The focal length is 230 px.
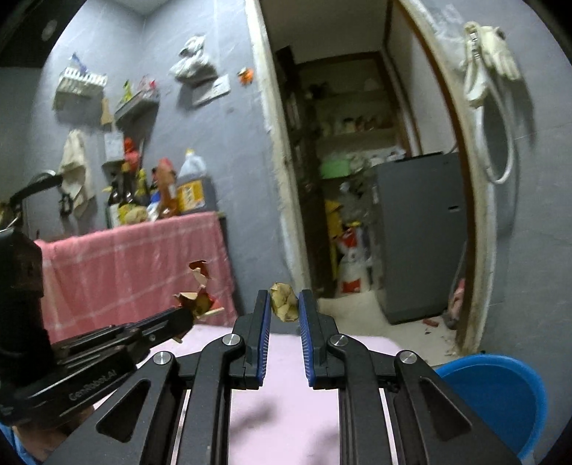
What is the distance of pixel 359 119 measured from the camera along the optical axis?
5.804 ft

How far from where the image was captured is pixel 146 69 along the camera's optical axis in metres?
0.82

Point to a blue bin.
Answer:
(500, 394)

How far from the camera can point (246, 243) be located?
0.80 metres

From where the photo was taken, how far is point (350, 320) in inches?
48.86

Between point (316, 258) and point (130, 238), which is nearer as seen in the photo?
point (130, 238)

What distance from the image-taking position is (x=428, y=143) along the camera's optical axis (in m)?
1.30

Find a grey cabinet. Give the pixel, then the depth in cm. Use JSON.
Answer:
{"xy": [419, 232], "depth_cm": 95.6}

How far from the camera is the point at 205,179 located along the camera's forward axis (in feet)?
2.45

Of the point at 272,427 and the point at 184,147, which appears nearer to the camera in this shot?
the point at 272,427

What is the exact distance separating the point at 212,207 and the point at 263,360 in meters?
0.76

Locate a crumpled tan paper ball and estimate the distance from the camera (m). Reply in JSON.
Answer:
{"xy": [283, 302], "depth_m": 0.120}

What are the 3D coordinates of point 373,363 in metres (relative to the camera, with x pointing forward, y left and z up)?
(0.068, -0.032, -0.047)

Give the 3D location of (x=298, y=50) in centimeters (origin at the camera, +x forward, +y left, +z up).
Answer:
(153.9, -12.3, 164.0)

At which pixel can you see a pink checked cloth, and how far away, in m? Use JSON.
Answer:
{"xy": [136, 272], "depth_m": 0.406}

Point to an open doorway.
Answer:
(360, 177)

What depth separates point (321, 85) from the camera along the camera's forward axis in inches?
70.57

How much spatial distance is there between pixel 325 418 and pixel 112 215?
0.93 m

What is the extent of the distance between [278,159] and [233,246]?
1.148ft

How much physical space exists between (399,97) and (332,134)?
2.357ft

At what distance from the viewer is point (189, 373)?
62mm
